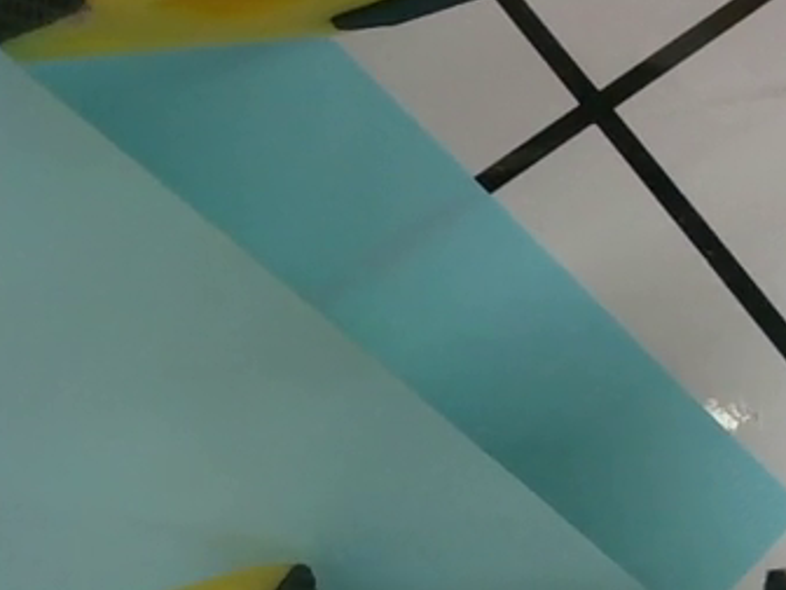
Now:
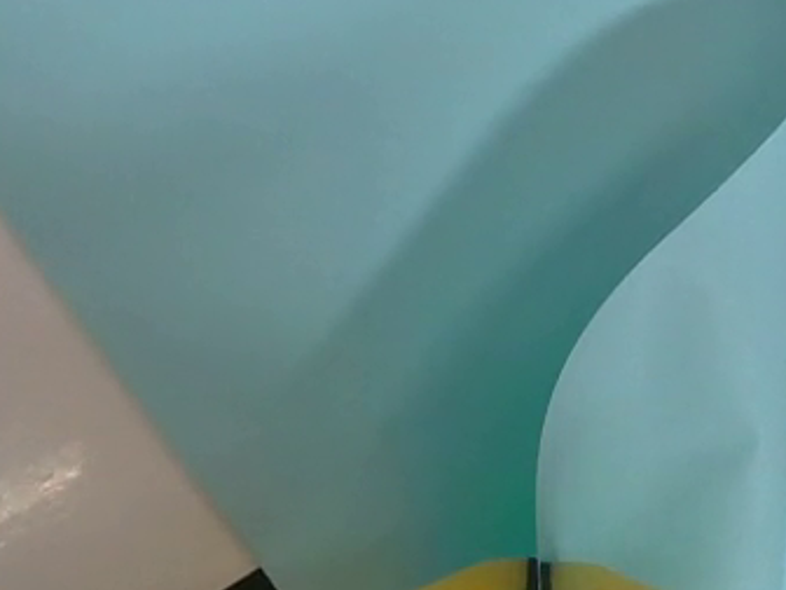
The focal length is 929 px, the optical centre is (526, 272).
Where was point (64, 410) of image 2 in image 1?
out of view
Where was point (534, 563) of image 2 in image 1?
on the gripper
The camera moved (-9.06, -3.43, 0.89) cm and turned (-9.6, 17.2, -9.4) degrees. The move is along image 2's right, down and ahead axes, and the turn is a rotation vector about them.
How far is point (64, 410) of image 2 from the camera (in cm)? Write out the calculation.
Match in image 1: out of view, so can't triangulate
Depth by eye ≈ 9.6 cm
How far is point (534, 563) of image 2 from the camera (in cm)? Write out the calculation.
Match in image 1: it moves with the camera, so can't triangulate
Depth by eye ≈ 9.1 cm
